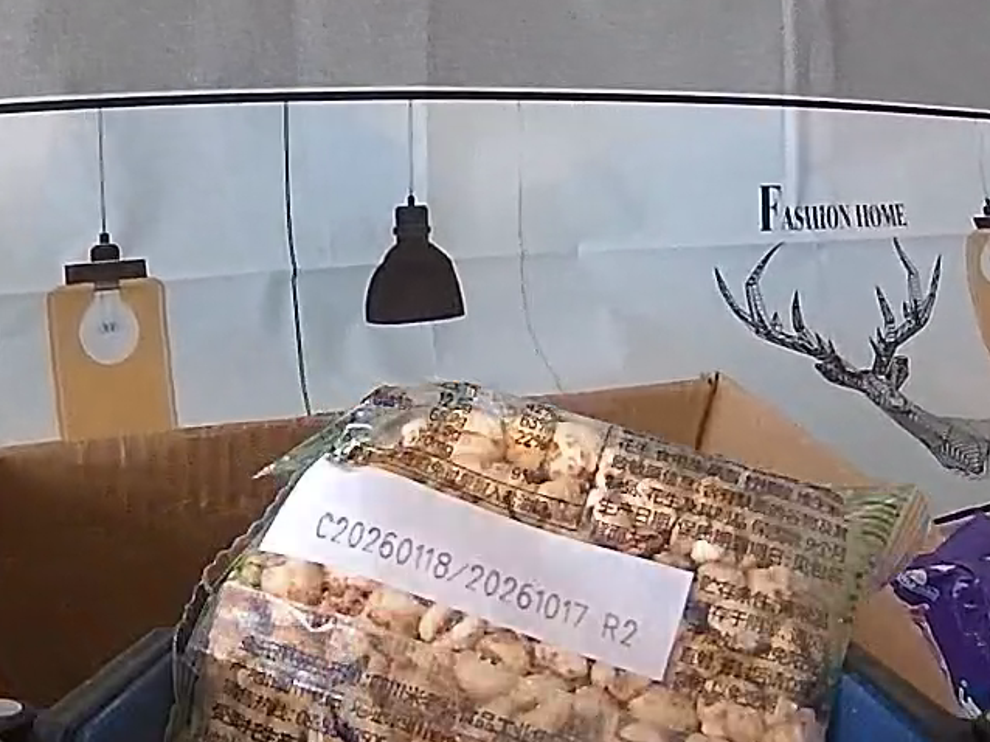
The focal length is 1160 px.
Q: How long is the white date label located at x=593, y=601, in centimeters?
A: 5.0
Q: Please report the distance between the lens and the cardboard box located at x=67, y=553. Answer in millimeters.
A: 338
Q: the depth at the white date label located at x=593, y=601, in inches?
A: 5.2
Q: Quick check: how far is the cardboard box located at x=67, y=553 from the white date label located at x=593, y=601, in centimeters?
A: 25.4
